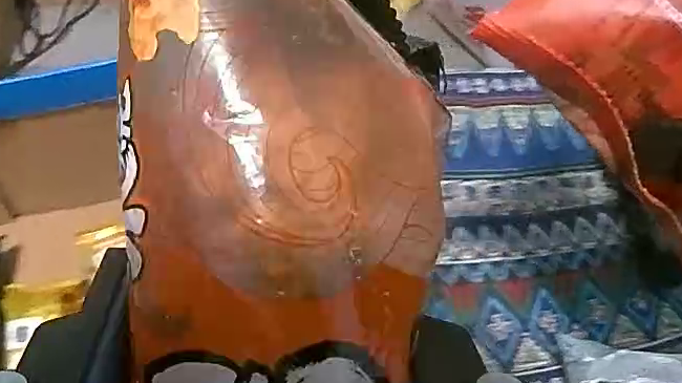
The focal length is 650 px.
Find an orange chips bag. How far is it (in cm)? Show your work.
Position in the image: (277, 135)
Opposite edges: (133, 284), (416, 318)
Apparent size = √((416 − 133)² + (318 − 284)²) = 285 px
Real size ≈ 4.2 cm
Distance from the camera = focal length × real size / apparent size = 650 × 4.2 / 285 = 9.6 cm
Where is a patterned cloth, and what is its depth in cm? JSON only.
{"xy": [545, 254], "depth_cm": 35.9}
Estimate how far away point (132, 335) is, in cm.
9.2
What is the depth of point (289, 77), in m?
0.09
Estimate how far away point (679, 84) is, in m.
0.15
